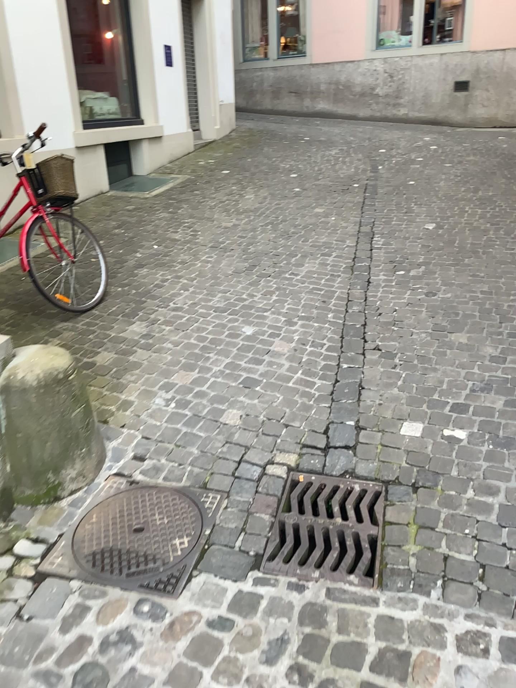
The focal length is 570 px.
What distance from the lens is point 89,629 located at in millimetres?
1713

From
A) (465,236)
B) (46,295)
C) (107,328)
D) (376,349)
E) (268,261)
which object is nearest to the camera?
(376,349)

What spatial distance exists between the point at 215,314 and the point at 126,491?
5.29 feet

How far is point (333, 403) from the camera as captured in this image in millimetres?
2799

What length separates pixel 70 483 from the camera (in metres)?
2.29

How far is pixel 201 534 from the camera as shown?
81.2 inches

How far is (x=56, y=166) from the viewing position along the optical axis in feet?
11.6

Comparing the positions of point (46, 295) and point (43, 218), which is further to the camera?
point (46, 295)

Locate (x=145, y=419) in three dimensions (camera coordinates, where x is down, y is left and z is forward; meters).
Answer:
(0.39, 0.53, 2.69)

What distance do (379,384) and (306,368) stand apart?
0.40m

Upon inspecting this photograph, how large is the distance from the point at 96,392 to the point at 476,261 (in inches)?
123

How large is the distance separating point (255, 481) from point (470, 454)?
2.92 feet

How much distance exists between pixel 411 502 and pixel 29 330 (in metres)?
2.44

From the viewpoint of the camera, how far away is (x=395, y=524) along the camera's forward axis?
206 centimetres

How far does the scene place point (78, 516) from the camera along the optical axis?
2.16m

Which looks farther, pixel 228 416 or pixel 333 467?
pixel 228 416

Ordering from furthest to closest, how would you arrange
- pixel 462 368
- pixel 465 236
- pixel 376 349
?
1. pixel 465 236
2. pixel 376 349
3. pixel 462 368

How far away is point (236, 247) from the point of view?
15.9 ft

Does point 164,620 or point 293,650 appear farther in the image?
point 164,620

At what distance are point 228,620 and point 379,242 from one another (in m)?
3.75

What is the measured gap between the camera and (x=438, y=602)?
173 centimetres

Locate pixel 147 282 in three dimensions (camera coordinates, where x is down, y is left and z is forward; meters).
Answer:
(-0.40, 0.80, 4.17)

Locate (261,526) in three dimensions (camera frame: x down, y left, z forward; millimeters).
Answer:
(698, -14, 2090)
